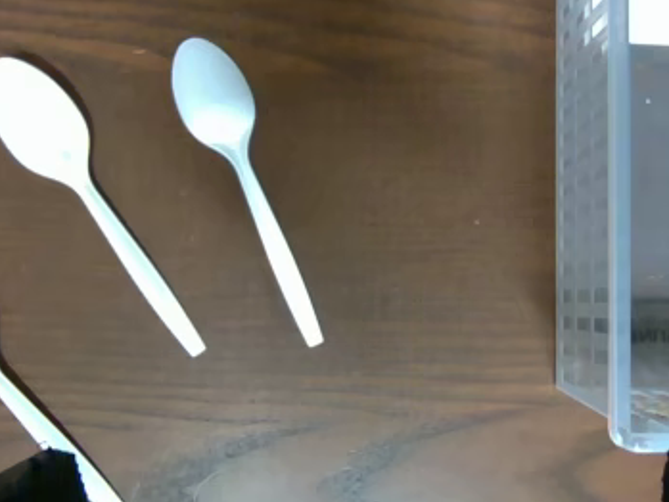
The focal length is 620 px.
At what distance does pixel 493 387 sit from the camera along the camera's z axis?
31.7 centimetres

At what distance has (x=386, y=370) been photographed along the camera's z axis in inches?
12.41

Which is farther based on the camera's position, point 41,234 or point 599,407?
point 41,234

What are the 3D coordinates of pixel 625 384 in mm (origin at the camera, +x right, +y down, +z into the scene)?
(112, 51, 232)

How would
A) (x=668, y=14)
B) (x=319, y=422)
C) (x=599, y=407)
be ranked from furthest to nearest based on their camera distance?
(x=668, y=14), (x=319, y=422), (x=599, y=407)

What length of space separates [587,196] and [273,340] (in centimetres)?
16.5

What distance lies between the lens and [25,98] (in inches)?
12.08

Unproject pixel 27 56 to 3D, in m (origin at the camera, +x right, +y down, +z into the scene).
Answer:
(-0.152, -0.097, 0.319)

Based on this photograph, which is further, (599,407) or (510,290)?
(510,290)

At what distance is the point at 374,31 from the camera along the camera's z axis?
0.329m

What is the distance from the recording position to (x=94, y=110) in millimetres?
318

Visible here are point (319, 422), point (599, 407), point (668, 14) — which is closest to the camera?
point (599, 407)

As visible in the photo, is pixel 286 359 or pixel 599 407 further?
pixel 286 359

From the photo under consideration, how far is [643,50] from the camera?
1.095 feet

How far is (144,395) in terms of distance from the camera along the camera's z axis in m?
0.309

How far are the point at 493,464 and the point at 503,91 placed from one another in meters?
0.196

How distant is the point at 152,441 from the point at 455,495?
0.154 meters

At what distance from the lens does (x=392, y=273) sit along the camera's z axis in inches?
12.57

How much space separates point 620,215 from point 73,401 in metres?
0.263

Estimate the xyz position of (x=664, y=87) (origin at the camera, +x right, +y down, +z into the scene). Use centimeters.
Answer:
(18.1, -9.0, 33.3)

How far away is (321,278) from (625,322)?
146 mm

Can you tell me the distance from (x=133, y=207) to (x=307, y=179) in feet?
0.288

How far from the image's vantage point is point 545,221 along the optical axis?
32.6cm
